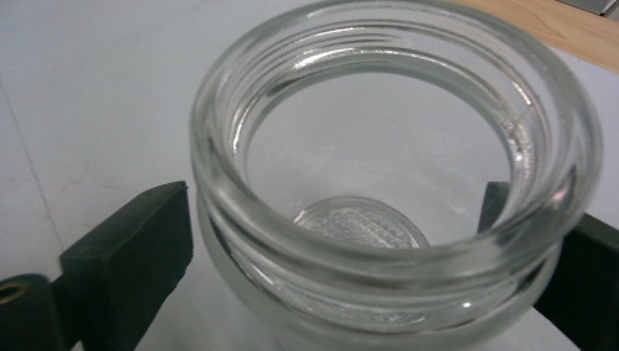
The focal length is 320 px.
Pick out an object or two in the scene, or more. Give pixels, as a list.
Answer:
- empty clear glass jar [378, 182]

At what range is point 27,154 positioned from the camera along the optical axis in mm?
185

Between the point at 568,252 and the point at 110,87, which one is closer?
the point at 568,252

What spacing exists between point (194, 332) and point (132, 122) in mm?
134

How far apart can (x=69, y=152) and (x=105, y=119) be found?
29 mm

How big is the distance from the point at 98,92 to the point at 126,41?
0.185 ft

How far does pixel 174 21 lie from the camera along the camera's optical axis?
0.255 meters

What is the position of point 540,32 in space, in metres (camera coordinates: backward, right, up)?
(-0.238, 0.175, 0.107)

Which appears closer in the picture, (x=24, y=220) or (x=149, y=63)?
(x=24, y=220)

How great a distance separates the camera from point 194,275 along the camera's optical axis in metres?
0.139

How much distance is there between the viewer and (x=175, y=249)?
0.078 meters

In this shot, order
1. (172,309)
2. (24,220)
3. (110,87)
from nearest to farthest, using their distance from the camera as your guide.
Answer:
(172,309) < (24,220) < (110,87)

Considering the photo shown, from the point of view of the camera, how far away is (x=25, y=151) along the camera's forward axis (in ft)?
0.610

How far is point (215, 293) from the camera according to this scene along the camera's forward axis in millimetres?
134

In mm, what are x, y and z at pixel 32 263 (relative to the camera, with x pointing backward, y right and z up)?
(-146, -128, -41)

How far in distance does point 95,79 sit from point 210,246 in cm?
16.6

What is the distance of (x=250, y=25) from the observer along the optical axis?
0.804 feet

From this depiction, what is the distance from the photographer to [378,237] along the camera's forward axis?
13.9cm
